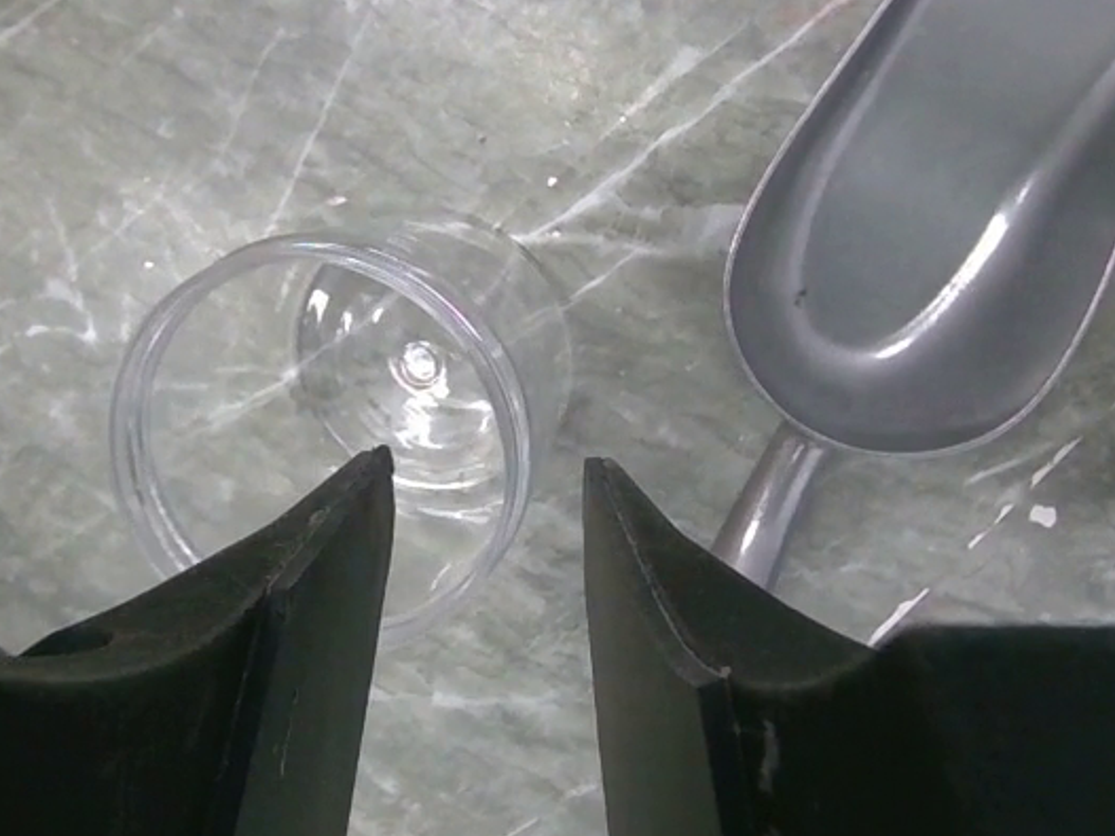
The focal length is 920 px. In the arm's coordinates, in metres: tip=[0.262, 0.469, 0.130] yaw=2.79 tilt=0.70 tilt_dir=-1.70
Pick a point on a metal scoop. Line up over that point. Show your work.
Metal scoop: pixel (927, 244)
Going straight down, the gripper lands at: (576, 343)
Offset right in the image ≈ 0.094 m
Offset up in the image ≈ 0.029 m
Image right, in the arm's axes = (cos(yaw), sin(yaw)) = (cos(2.79), sin(2.79)) = (-0.939, 0.344)
Image up, in the arm's axes = (-sin(yaw), cos(yaw)) = (-0.344, -0.939)
Move = offset right × image right + offset up × image up = 0.094 × (-0.939, 0.344) + 0.029 × (-0.344, -0.939) = (-0.098, 0.005) m
Goal = tip + move = (0.262, 0.469) + (-0.098, 0.005) = (0.164, 0.474) m
Distance to move = √((-0.098)² + 0.005²) = 0.098 m
Already lined up (within 0.02 m)? 0.098 ≥ 0.02, so no
